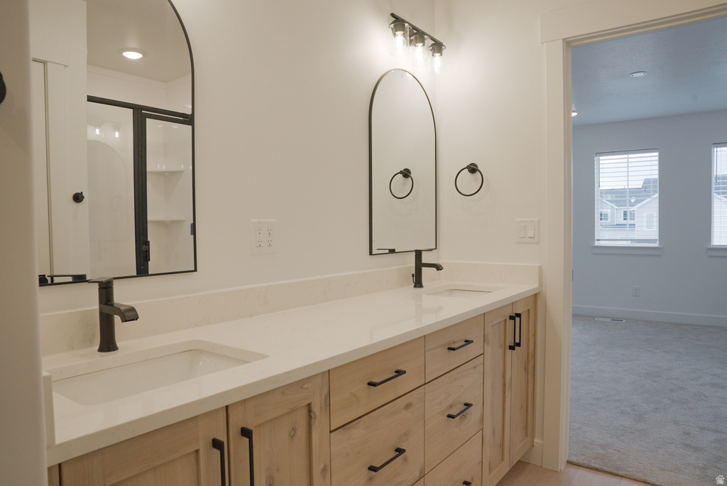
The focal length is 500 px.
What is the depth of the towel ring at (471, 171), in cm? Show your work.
Opposite edges: (469, 163), (469, 196)
Actual size ≈ 17.7 cm
Size in pixels = 196 - 163 = 33 px
Distance from the camera = focal length * actual size / size in pixels = 500 * 17.7 / 33 = 268.2 cm
